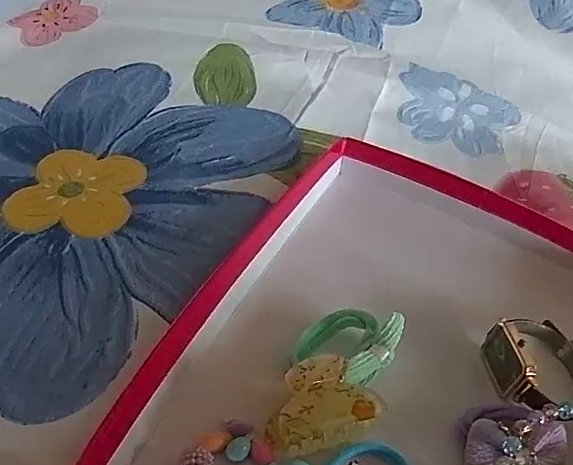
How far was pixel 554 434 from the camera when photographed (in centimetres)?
18.1

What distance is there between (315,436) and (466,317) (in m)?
0.121

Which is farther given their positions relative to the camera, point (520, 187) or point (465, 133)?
point (465, 133)

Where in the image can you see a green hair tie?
(355, 338)

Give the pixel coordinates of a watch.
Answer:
(536, 359)

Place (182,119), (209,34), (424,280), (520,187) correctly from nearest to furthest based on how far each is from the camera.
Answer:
(424,280)
(182,119)
(520,187)
(209,34)

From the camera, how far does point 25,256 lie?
23.1 cm

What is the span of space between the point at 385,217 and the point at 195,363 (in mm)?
155

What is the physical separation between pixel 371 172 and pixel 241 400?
18.8 cm

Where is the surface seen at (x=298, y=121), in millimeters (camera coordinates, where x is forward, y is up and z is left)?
(360, 80, -7)

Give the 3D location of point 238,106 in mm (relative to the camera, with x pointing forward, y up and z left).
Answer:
(362, 92, 36)

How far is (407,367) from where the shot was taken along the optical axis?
22.0cm

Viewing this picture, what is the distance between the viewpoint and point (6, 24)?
0.390 m

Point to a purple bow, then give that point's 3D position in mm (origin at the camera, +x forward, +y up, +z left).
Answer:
[509,445], at (175, -82, -88)

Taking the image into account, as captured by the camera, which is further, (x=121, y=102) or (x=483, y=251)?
(x=121, y=102)

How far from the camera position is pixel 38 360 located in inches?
7.47

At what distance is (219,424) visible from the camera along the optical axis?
0.184 m

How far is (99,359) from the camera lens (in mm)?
195

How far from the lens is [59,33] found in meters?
0.391

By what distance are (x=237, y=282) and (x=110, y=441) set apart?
9.7 centimetres
